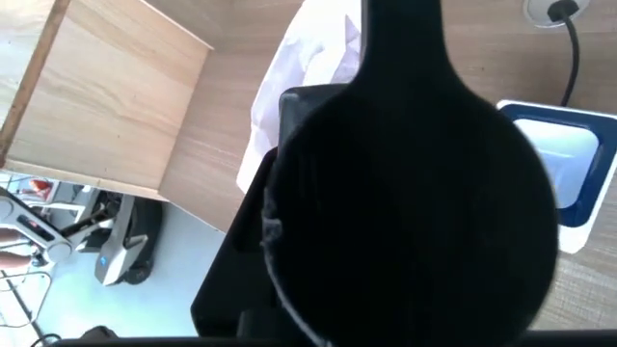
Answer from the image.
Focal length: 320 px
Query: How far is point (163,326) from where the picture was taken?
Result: About 153.9 centimetres
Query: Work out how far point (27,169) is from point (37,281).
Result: About 271.9 centimetres
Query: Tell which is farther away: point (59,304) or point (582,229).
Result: Point (59,304)
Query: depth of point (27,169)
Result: About 49.3 centimetres
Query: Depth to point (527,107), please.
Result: About 27.0 centimetres
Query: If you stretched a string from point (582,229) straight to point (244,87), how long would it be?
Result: About 51.4 centimetres
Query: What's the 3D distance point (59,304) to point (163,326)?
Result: About 121.8 centimetres
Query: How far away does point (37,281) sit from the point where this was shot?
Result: About 245.0 centimetres
